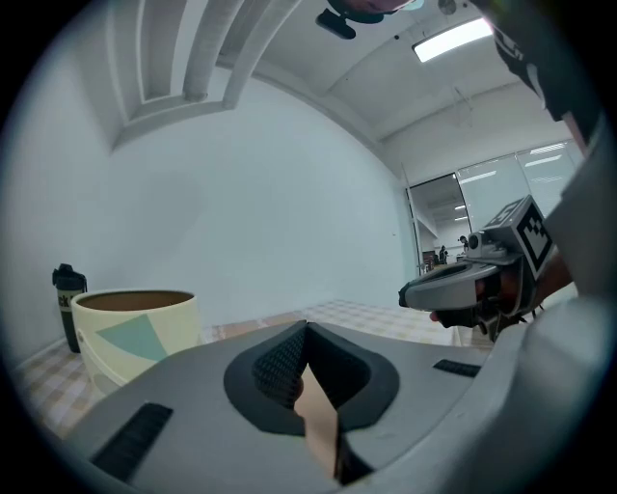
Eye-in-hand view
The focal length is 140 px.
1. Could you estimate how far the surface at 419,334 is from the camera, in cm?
around 33.4 cm
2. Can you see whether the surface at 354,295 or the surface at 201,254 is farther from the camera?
the surface at 354,295
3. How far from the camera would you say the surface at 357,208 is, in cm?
around 116.9 cm
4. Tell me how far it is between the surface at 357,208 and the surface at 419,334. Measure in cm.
around 101.9 cm
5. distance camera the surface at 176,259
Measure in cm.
around 42.3 cm
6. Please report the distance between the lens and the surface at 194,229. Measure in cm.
around 47.6 cm
